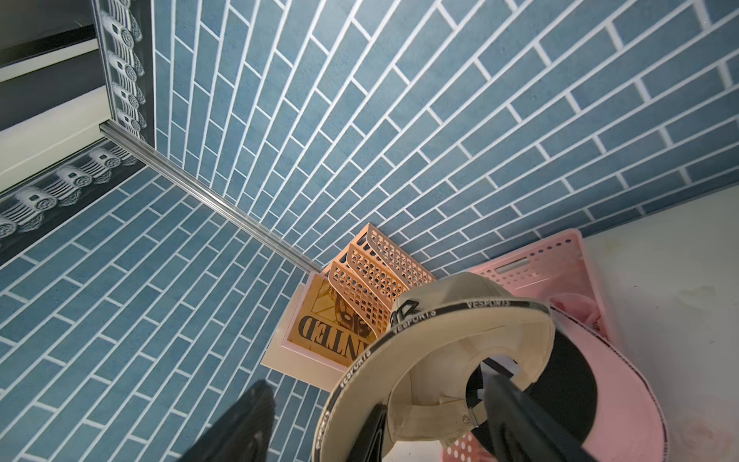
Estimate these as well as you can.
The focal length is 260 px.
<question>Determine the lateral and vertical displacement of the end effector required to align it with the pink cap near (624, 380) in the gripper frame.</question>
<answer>right 25.4cm; down 14.9cm</answer>
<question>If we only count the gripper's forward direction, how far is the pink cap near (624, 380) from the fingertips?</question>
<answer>11.5cm</answer>
